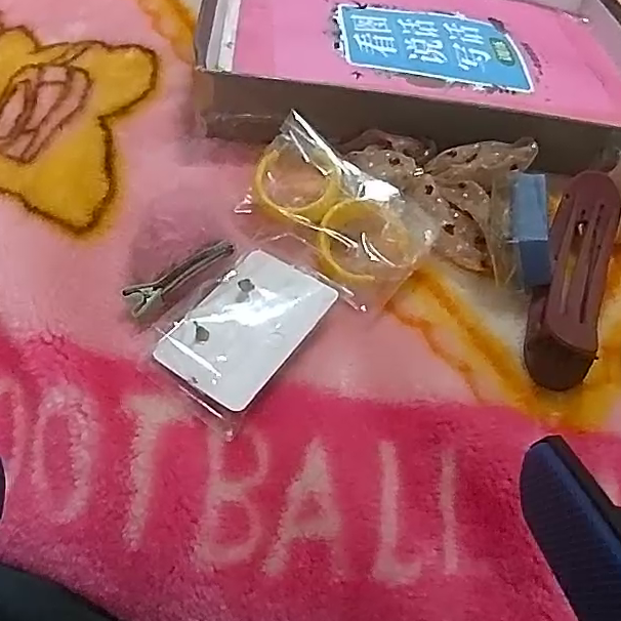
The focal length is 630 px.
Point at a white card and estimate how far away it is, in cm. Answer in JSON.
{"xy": [233, 343], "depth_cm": 22.3}
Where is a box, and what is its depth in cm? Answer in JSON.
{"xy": [335, 24], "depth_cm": 39.1}
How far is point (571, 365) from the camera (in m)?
0.222
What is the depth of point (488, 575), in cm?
19.1
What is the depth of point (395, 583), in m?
0.189
